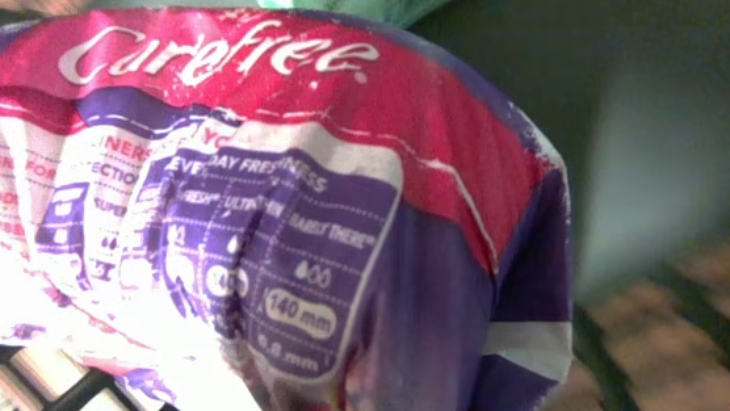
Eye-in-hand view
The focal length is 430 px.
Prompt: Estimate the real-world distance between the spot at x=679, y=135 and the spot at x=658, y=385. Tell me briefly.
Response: Around 3.3 in.

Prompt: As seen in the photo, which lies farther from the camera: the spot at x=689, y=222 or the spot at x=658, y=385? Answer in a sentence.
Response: The farther one is the spot at x=689, y=222.

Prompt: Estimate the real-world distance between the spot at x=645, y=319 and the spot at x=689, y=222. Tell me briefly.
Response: roughly 1.6 in

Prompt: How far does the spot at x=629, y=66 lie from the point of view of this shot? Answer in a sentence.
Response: I'd say 5.9 in.

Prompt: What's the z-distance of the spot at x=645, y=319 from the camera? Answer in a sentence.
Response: It's roughly 6.0 in from the lens.

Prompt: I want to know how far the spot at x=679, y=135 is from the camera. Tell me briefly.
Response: Roughly 6.0 in from the viewpoint.

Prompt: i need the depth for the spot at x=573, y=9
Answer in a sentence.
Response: It's 5.8 in away.

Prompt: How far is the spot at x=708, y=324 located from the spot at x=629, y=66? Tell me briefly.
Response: Around 3.5 in, point to point.

